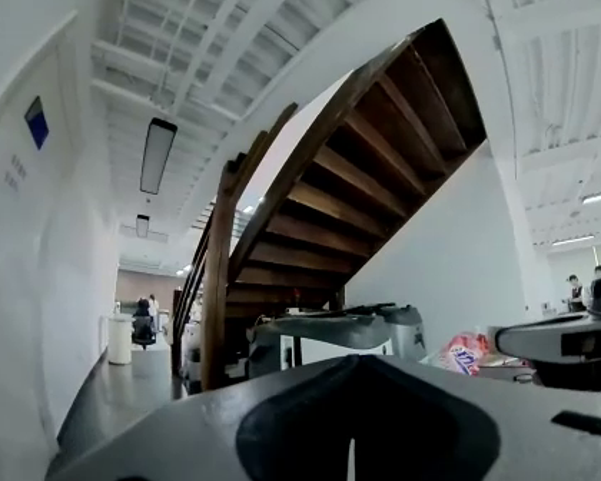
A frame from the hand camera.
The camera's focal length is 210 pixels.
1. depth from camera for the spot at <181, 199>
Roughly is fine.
~3.2 metres
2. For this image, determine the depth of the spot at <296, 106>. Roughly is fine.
~1.3 metres
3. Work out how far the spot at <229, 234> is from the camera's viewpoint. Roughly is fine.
~1.8 metres
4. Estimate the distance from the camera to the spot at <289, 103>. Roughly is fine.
~1.3 metres
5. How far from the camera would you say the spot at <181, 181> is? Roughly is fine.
~2.7 metres
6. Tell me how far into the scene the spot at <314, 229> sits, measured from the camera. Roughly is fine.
~1.7 metres
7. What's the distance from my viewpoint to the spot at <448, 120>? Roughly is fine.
~1.2 metres
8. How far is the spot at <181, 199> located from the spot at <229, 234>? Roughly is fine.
~1.9 metres
